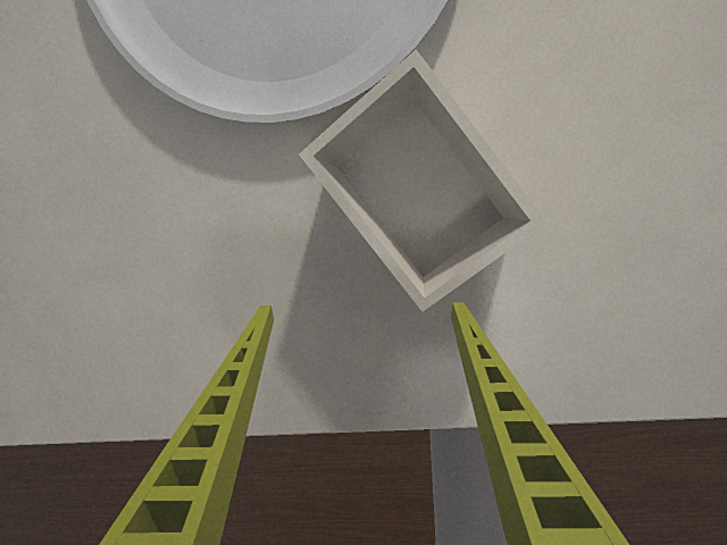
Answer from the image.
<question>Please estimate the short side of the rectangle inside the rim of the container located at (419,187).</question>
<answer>about 5.0 centimeters</answer>
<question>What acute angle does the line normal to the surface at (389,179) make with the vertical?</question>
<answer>about 0°</answer>
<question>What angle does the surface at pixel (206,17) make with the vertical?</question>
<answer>about 90°</answer>
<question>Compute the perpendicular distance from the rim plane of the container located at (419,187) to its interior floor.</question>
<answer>about 4.7 centimeters</answer>
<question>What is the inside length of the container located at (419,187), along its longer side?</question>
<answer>about 7.2 centimeters</answer>
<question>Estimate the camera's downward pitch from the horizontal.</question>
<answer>about 78°</answer>
